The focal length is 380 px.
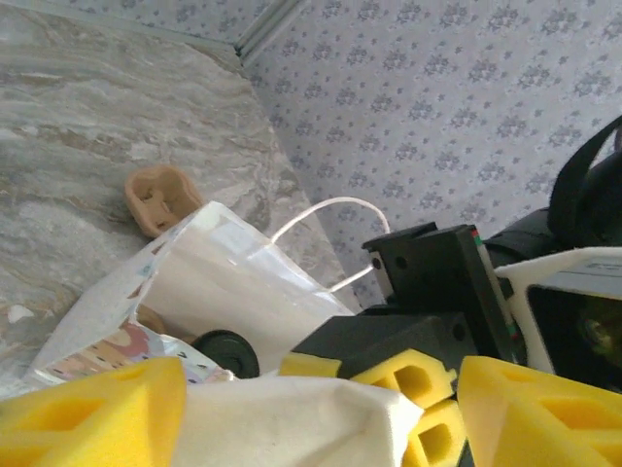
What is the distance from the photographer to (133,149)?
582 millimetres

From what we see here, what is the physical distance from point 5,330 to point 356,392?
444 mm

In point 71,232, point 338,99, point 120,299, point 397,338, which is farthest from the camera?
point 338,99

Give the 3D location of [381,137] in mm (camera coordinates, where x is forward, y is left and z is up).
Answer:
(826, -142, 209)

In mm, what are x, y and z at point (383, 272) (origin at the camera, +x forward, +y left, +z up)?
(169, -30, -17)

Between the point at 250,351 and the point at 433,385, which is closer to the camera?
the point at 433,385

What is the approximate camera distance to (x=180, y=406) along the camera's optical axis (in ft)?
0.301

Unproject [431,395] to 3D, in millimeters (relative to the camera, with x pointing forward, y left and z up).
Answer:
(117, -36, -50)

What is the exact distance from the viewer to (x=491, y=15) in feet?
2.184

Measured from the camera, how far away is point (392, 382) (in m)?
0.115

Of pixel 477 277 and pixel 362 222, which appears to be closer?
pixel 477 277

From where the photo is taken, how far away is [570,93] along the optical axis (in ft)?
2.073

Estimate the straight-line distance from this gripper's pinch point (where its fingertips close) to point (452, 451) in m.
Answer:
0.059

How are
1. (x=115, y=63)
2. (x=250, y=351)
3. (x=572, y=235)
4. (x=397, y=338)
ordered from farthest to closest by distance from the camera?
1. (x=115, y=63)
2. (x=250, y=351)
3. (x=572, y=235)
4. (x=397, y=338)

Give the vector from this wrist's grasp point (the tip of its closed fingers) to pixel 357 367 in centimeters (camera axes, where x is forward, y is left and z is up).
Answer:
(2.0, -1.1, -0.4)

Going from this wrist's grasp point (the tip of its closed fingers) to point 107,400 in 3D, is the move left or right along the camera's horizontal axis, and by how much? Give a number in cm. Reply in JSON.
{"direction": "left", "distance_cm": 3.9}

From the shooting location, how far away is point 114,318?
0.848 feet

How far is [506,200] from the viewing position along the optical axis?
0.722 metres

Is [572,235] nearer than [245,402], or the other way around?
[245,402]

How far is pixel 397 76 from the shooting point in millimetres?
777

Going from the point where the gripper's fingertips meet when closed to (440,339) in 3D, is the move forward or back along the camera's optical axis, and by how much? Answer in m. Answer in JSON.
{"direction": "forward", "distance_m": 0.029}

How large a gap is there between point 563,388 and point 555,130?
72.1 centimetres

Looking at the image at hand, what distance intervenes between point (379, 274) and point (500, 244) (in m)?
0.060

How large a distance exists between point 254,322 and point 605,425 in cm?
39.0

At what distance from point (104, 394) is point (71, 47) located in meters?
0.675

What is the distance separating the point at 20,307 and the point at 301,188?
0.579 metres

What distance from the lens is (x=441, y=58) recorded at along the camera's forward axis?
725mm
